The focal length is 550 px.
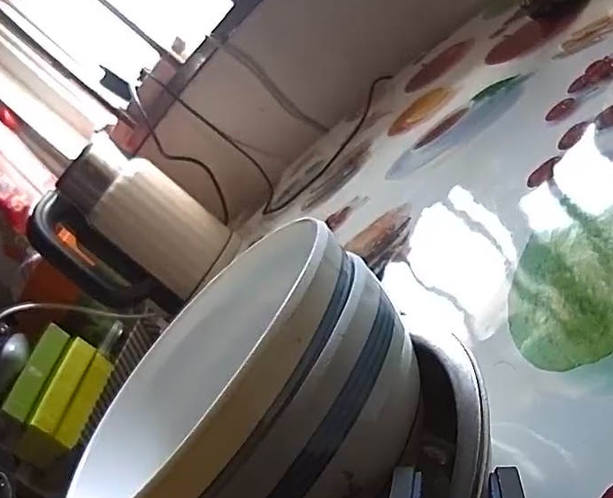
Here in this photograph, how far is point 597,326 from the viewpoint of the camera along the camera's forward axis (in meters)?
0.153

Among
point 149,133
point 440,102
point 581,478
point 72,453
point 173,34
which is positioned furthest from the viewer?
point 149,133

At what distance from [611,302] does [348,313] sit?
0.095 metres

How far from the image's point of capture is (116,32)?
795 mm

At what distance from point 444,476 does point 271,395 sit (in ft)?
0.157

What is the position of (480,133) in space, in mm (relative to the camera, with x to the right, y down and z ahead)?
(107, -76, 333)

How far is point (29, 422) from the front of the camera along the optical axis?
0.685 meters

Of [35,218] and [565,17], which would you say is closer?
[565,17]

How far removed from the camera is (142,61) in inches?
32.22

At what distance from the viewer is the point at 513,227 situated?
0.231m

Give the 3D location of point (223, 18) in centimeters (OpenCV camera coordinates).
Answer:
(-13.0, -32.2, 72.4)

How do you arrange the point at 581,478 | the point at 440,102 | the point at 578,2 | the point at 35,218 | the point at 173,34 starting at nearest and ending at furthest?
1. the point at 581,478
2. the point at 578,2
3. the point at 440,102
4. the point at 35,218
5. the point at 173,34

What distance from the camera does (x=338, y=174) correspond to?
540mm

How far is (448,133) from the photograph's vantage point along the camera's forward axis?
1.239ft

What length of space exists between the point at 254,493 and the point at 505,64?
1.279ft

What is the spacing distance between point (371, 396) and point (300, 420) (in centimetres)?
1.9

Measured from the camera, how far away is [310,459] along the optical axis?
10.4cm

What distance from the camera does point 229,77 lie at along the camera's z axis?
770 mm

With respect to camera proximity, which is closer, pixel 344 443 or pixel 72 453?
pixel 344 443

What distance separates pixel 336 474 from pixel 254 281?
8.0cm

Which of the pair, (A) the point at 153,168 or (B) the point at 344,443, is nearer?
(B) the point at 344,443

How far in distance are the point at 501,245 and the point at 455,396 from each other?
0.119 meters

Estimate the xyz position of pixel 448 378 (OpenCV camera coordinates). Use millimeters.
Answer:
(35, 33, 133)
